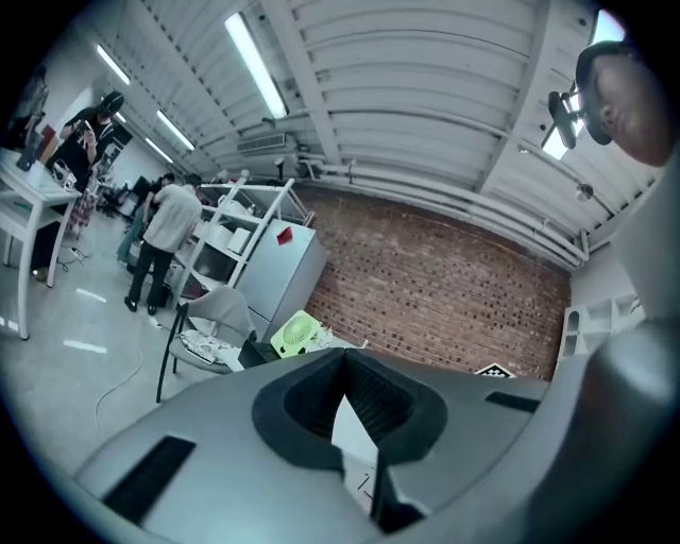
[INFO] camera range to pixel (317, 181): 2.17 m
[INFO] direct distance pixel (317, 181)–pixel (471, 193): 1.99 m
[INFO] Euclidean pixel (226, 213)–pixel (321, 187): 1.43 m
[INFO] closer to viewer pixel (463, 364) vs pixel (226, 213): pixel (463, 364)
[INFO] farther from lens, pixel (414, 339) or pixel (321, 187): pixel (321, 187)
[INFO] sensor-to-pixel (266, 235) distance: 1.46 m
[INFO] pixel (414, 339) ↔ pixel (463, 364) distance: 0.61 m
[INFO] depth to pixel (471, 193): 1.34 m
